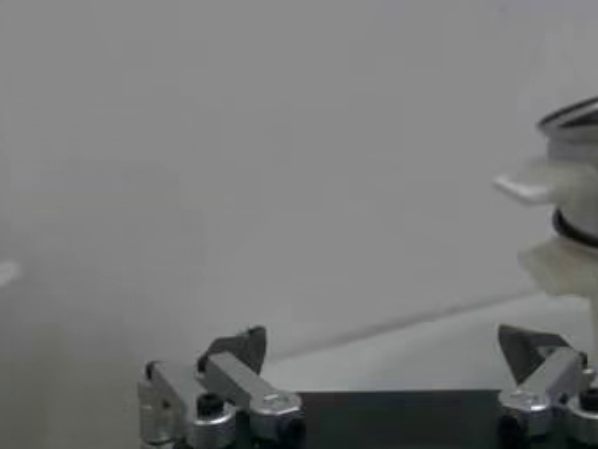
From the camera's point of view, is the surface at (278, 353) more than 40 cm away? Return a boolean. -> true
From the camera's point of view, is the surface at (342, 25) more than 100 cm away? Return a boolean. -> false
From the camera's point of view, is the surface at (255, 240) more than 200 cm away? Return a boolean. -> false
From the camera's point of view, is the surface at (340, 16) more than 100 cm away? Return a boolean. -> false
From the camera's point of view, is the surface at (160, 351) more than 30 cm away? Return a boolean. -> true
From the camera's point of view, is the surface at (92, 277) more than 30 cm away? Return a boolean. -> true
